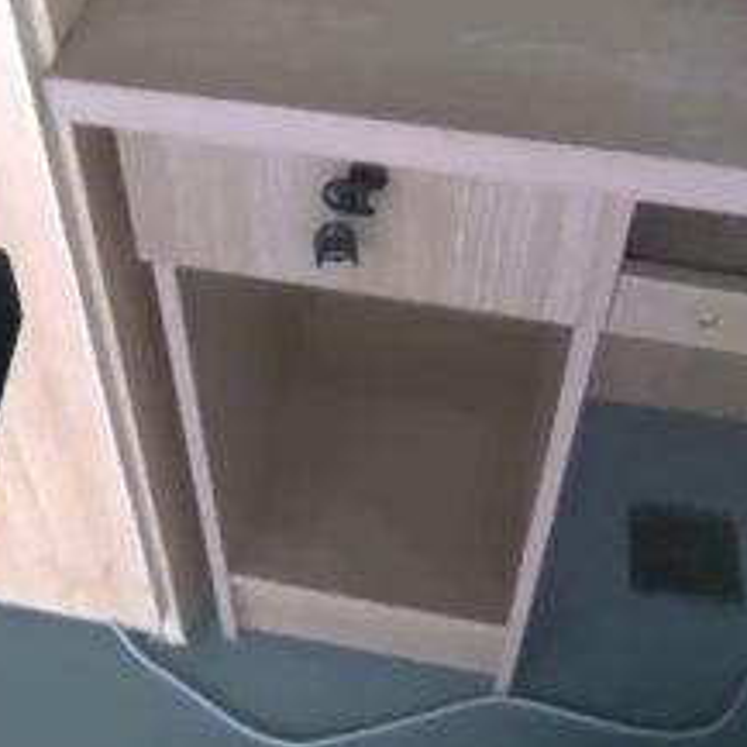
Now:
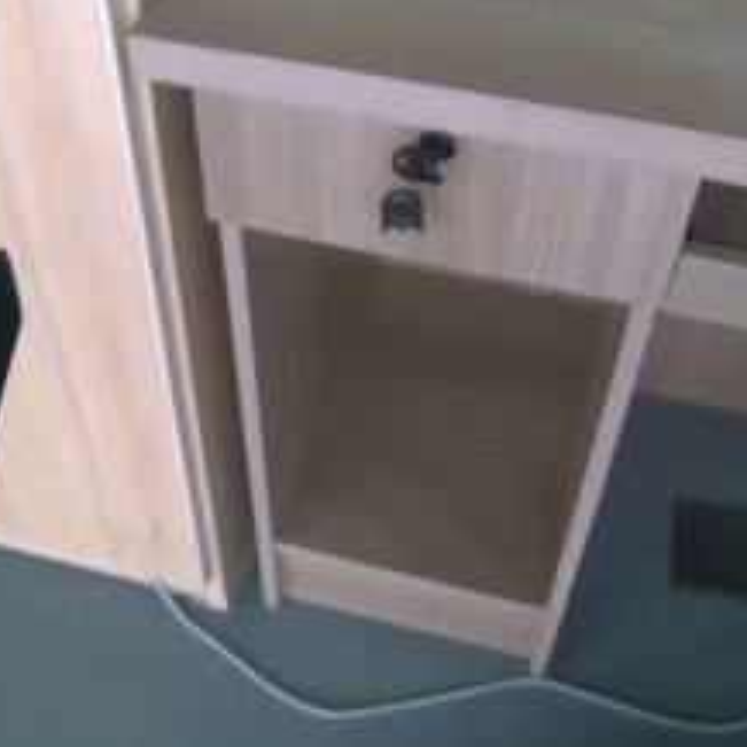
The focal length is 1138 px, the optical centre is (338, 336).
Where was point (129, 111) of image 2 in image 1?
[50, 155]
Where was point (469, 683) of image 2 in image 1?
[435, 704]
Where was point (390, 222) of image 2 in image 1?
[325, 255]
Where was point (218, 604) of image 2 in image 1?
[176, 639]
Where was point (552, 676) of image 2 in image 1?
[518, 692]
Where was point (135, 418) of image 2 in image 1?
[78, 460]
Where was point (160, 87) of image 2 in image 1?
[81, 130]
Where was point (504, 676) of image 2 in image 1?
[469, 695]
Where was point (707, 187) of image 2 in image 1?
[642, 209]
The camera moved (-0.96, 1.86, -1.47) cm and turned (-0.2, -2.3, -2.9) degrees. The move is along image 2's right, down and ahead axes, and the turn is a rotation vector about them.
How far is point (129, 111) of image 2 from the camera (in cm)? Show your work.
Match in image 1: (50, 155)
Lens distortion: small
Without the rotation = (50, 155) rotated by (0.2, 2.3, 2.9) degrees = (107, 140)
Shift in y = 140 - 111 = 29 px
Pixels from centre = 140 - 336 = -196 px
Depth = (focal length · move down - pixels from centre · move ahead) / shift = (1138 · 1.86 - (-196) · (-1.47)) / 29 = (2116.68 - 288.12) / 29 = 1828.56 / 29 = 63.1 cm
